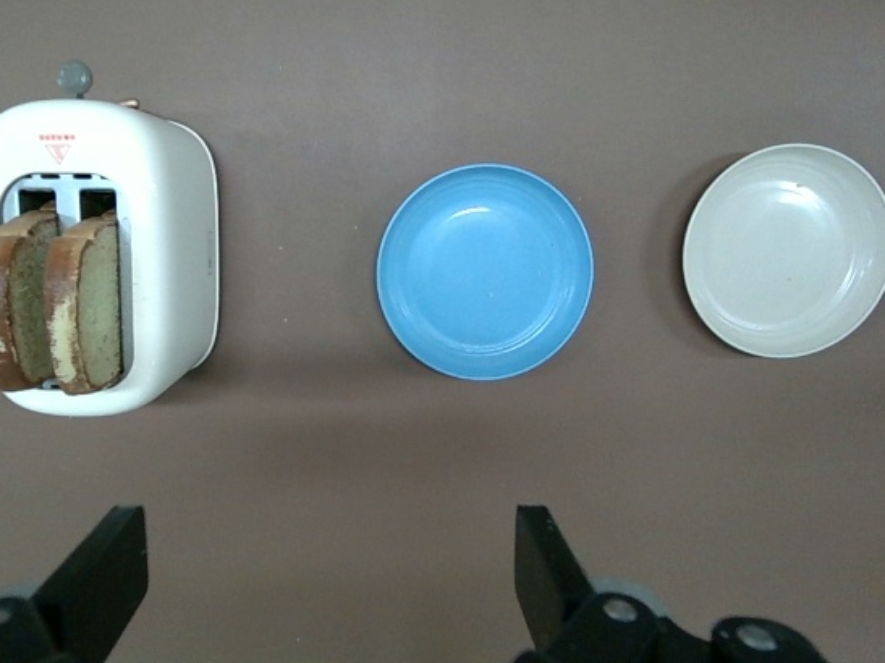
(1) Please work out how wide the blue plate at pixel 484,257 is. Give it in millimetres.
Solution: 199 millimetres
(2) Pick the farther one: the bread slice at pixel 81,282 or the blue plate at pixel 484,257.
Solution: The blue plate, it's more distant.
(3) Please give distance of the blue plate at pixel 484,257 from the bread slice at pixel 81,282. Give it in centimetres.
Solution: Approximately 35.6 centimetres.
